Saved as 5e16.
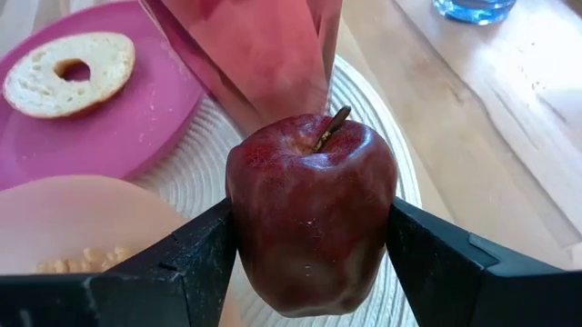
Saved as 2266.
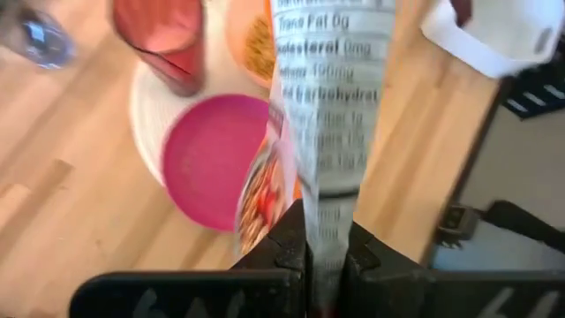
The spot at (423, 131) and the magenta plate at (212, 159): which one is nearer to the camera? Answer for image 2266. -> magenta plate at (212, 159)
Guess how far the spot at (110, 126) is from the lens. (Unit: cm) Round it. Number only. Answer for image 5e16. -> 22
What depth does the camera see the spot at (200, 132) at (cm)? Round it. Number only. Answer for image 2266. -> 42
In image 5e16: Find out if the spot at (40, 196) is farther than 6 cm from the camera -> Yes
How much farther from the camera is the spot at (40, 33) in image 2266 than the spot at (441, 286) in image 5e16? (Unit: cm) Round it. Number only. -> 28
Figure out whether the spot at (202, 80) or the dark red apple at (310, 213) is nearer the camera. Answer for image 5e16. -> dark red apple at (310, 213)
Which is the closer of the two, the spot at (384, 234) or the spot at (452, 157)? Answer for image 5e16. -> spot at (384, 234)
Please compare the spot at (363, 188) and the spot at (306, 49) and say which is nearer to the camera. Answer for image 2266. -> spot at (306, 49)
